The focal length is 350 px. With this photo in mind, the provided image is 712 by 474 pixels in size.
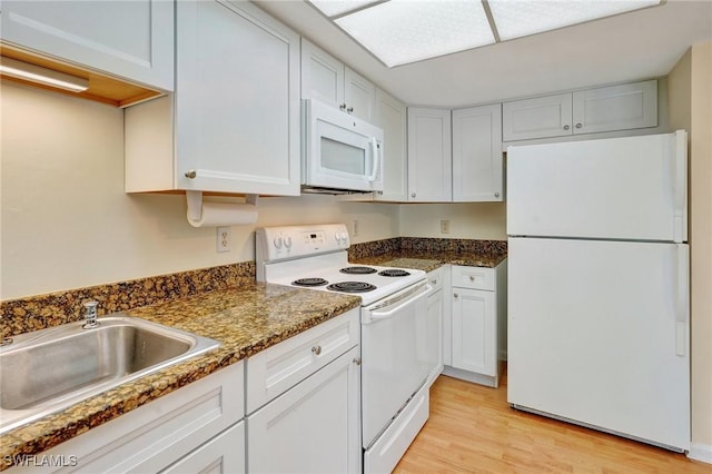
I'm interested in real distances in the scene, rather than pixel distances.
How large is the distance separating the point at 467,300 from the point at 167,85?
2177 mm

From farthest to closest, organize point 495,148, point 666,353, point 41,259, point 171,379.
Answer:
point 495,148, point 666,353, point 41,259, point 171,379

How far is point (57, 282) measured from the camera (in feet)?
3.58

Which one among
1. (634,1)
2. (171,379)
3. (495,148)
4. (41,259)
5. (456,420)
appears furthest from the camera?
(495,148)

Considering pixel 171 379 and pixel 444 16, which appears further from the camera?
pixel 444 16

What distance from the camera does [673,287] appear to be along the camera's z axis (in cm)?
172

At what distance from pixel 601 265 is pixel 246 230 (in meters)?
1.85

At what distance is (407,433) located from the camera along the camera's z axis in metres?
1.83

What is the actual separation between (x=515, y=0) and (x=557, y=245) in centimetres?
125

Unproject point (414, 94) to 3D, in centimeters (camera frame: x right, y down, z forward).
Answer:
(40, -99, 245)

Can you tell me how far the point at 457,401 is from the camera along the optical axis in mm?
2330

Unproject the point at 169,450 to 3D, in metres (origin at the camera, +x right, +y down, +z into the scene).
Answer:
(-0.40, 0.46, 0.76)

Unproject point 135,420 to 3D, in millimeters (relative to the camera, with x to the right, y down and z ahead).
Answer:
(-435, 360, 696)

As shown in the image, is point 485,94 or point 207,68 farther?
point 485,94

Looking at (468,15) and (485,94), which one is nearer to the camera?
(468,15)

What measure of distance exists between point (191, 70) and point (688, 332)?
2.43 meters

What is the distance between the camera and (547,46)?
1.73 meters

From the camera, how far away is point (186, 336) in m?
0.99

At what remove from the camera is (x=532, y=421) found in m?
2.10

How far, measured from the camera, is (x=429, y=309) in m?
2.28

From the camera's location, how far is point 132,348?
111 cm

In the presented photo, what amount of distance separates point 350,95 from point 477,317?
66.7 inches

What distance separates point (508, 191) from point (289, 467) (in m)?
1.80
